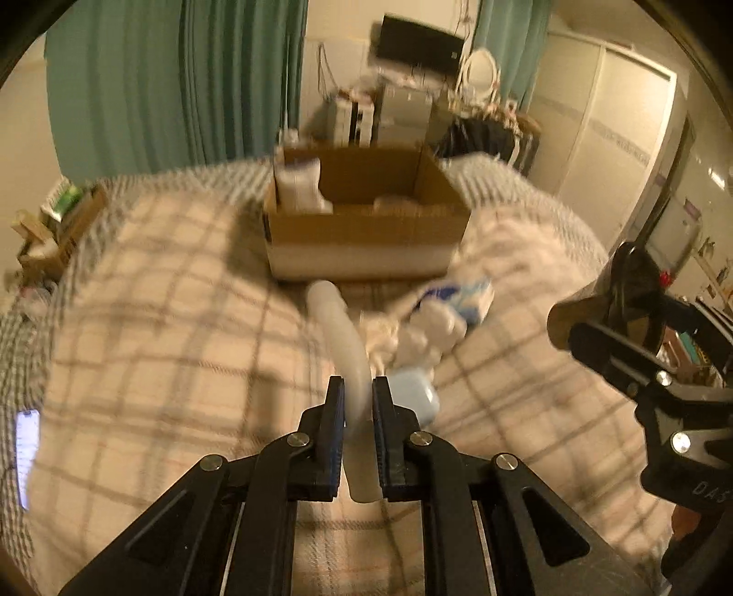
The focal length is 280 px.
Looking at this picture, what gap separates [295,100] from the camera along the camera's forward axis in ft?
5.541

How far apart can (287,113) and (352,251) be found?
2183 millimetres

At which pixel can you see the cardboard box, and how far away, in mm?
[366, 243], 277 mm

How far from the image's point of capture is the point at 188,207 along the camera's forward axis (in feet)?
0.972

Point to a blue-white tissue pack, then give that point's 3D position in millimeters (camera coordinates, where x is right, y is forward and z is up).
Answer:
(462,293), at (102, 255, 19)

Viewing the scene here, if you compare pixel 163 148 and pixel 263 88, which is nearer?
pixel 163 148

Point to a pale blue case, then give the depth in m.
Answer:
(414, 396), 0.208 m

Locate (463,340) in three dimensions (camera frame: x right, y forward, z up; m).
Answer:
(0.098, 0.243, -0.025)

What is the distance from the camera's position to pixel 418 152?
37.2cm

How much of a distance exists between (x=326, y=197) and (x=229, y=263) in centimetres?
20.9

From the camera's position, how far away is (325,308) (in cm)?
14.7

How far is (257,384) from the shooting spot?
0.182 metres

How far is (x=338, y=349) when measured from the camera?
12.7 cm

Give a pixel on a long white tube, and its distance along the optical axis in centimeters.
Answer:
(338, 325), 13.6 centimeters

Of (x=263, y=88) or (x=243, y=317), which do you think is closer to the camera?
(x=243, y=317)

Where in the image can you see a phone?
[25,454]

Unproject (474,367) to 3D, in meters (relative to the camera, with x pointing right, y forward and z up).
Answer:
(0.102, 0.223, -0.046)

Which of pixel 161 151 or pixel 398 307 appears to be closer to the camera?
pixel 398 307

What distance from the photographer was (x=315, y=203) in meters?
0.309

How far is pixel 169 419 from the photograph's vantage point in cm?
13.6

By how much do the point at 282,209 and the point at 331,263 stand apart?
0.095 m

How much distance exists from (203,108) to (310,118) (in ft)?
2.863
